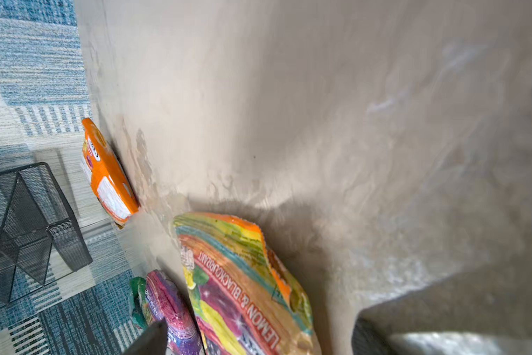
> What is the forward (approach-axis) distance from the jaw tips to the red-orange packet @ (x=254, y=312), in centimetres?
Approximately 1.6 centimetres.
